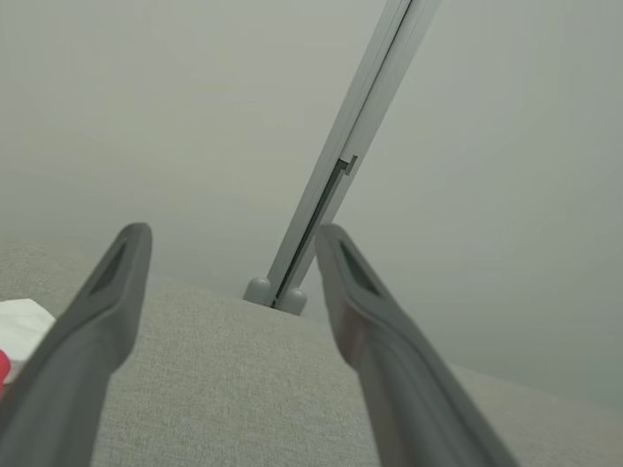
From the lens, the spot at x=601, y=19 is about six hundred eighty-three millimetres away.
The spot at x=591, y=219 lies at roughly eight hundred seventeen millimetres from the camera.
Relative to the camera, the spot at x=479, y=290 sits at a depth of eight hundred fifty-three millimetres.
